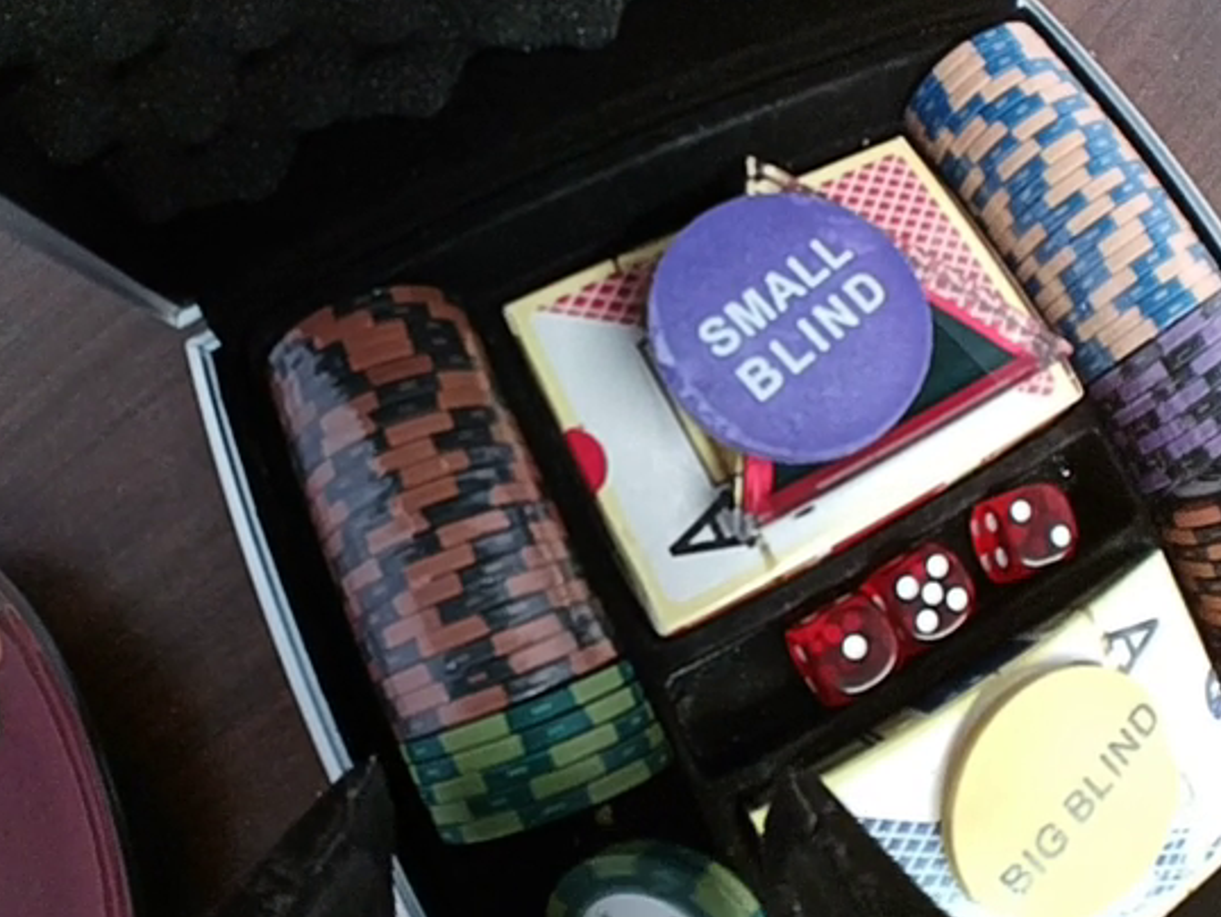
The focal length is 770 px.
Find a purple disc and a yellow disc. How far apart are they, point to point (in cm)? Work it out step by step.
Purple disc: pixel (788, 318), depth: about 11.6 cm
Yellow disc: pixel (1060, 795), depth: about 9.7 cm
Gap across the image: about 9.0 cm
Depth gap = 11.6 - 9.7 = 1.9 cm
Straight-line distance = sqrt(gap across the image^2 + depth gap^2) = sqrt(9.0^2 + 1.9^2) = 9.2 cm
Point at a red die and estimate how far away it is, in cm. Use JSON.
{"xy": [1026, 529], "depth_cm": 12.0}
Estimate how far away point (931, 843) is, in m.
0.10
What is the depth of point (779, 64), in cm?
13.1
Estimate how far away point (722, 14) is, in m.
0.13
